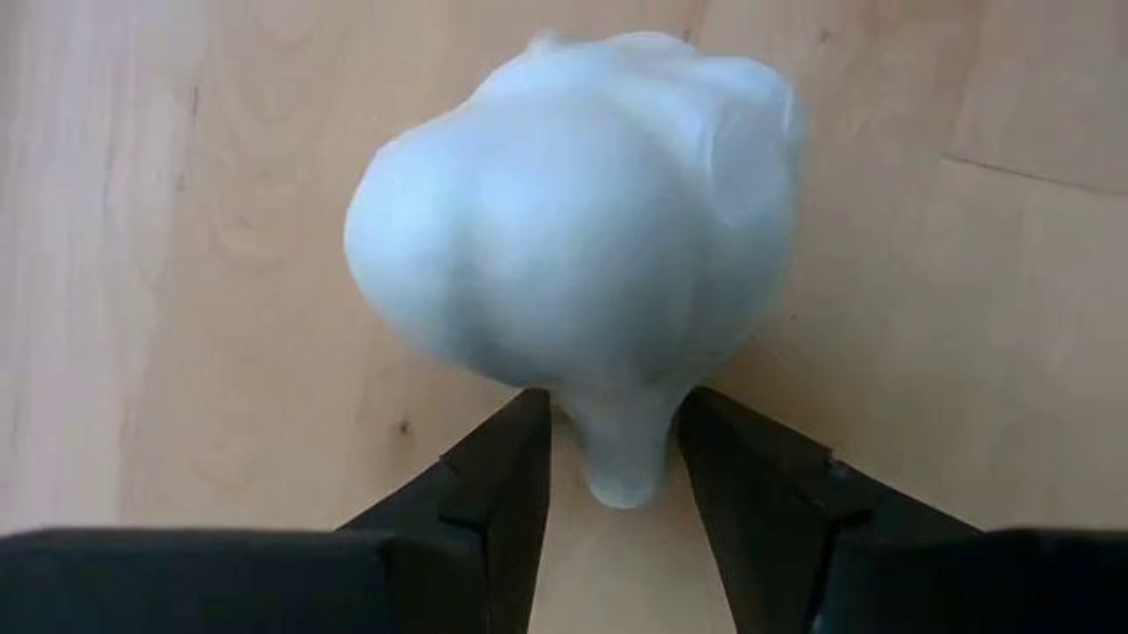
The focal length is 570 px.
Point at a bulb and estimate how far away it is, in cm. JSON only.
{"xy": [573, 212], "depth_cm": 7.5}
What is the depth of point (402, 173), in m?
0.081
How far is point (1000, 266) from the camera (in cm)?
9.8
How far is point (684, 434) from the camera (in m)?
0.106
